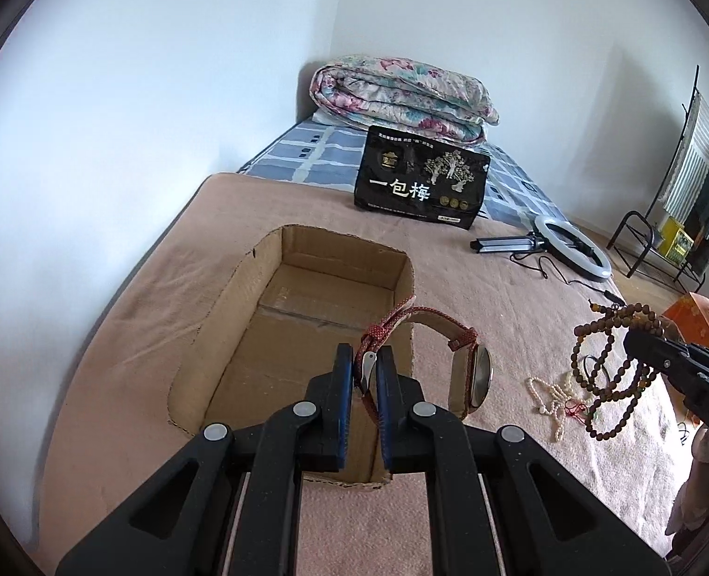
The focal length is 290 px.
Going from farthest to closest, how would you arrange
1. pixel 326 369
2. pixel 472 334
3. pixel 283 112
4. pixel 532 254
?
1. pixel 283 112
2. pixel 532 254
3. pixel 326 369
4. pixel 472 334

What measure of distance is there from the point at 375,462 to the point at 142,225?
42.9 centimetres

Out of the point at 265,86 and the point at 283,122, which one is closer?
the point at 265,86

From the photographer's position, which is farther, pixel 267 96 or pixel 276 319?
pixel 267 96

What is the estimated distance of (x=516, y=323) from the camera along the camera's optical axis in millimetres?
369

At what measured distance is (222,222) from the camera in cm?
42.5

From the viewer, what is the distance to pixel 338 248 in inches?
13.82

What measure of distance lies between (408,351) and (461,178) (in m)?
0.382

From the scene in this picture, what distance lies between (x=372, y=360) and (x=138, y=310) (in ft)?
1.055

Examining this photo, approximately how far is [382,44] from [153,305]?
60.74 inches

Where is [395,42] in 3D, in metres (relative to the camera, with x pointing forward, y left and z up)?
(1.064, -0.201, 1.254)

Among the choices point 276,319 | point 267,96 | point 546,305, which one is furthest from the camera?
point 267,96

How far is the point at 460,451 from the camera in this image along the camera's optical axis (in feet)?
0.200

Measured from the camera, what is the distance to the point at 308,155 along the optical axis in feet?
2.402

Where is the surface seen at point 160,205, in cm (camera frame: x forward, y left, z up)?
(37.1, 31.1, 12.9)

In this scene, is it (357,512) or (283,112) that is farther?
(283,112)

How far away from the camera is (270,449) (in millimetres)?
62

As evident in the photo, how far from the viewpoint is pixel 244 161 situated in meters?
0.646

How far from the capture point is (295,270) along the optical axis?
368 millimetres

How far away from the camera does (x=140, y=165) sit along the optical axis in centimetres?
29.5

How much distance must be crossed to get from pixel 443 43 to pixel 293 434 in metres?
1.686

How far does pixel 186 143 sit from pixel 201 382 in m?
0.408

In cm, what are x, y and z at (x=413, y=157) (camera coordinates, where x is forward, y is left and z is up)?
(46.0, -10.2, 22.8)
